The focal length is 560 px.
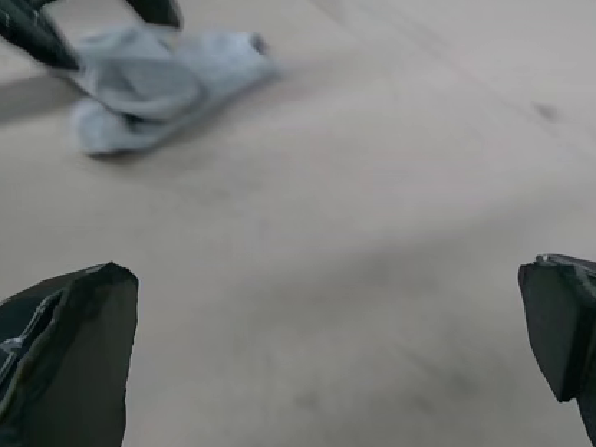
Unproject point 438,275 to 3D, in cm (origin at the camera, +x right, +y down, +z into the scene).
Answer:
(5.9, 2.2, 24.1)

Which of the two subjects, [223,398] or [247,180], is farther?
[247,180]

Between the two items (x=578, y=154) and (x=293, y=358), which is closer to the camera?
(x=293, y=358)

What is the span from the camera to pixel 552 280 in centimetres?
9.1

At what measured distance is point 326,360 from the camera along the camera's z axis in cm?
21.4

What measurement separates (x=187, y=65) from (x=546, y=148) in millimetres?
234

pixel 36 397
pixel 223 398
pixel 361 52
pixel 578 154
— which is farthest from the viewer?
pixel 361 52

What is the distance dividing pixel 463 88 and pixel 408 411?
238mm

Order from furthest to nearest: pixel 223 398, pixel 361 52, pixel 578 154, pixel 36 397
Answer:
pixel 361 52 → pixel 578 154 → pixel 223 398 → pixel 36 397

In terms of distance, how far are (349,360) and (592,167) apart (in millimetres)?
176

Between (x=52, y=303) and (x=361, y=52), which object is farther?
(x=361, y=52)

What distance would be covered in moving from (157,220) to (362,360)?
0.130m

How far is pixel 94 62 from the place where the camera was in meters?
0.366

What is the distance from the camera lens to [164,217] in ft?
0.933

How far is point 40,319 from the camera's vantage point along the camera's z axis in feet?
0.230

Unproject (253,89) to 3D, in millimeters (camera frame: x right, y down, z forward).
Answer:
(-30, -89, 376)

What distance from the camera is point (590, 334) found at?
0.272 ft

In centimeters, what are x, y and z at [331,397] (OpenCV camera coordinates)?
(1.1, 6.1, 20.0)

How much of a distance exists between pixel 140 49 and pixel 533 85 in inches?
10.37

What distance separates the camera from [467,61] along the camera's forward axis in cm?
39.1

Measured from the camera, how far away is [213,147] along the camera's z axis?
1.076 ft

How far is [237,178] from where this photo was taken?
30.5 centimetres

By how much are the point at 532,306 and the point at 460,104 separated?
271 millimetres
